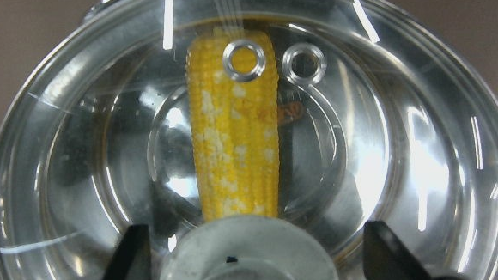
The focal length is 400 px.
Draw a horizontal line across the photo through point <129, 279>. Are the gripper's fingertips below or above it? above
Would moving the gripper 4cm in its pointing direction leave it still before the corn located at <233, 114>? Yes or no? yes
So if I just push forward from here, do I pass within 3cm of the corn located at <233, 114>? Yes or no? no
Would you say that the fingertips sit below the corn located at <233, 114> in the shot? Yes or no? yes
